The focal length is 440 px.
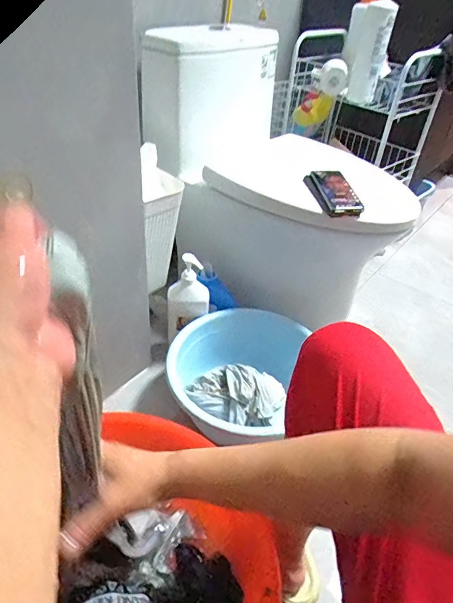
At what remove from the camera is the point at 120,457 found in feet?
1.438

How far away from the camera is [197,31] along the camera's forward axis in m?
1.004

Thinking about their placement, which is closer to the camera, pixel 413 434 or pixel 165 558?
pixel 413 434

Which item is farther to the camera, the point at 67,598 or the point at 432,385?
the point at 432,385

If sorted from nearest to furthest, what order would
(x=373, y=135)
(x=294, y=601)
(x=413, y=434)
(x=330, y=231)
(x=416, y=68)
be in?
1. (x=413, y=434)
2. (x=294, y=601)
3. (x=330, y=231)
4. (x=416, y=68)
5. (x=373, y=135)

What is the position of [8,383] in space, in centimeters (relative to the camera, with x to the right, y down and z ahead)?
(-8.8, 3.3, 17.5)

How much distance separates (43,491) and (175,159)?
98.8cm

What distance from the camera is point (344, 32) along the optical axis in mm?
1227

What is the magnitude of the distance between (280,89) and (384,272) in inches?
27.33

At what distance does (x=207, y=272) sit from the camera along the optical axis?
106.5 cm

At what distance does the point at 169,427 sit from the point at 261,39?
0.928 metres

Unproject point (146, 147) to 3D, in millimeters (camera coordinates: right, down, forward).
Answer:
(-181, -348, 981)

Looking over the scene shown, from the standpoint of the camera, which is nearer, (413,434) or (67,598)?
(413,434)

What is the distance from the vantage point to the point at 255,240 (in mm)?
1041

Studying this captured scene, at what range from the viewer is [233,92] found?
1.095 meters

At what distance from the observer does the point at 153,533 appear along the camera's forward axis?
0.699 metres

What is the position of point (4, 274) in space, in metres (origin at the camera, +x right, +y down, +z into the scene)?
(-0.096, -0.012, 0.190)

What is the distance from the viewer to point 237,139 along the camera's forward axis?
3.861 feet

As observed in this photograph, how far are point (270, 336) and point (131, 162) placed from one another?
19.16 inches

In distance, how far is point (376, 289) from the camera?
136.2 cm

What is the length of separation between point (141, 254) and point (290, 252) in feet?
1.213

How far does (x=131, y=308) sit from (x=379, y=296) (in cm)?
79.4

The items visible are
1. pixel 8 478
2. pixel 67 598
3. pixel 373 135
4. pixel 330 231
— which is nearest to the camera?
pixel 8 478
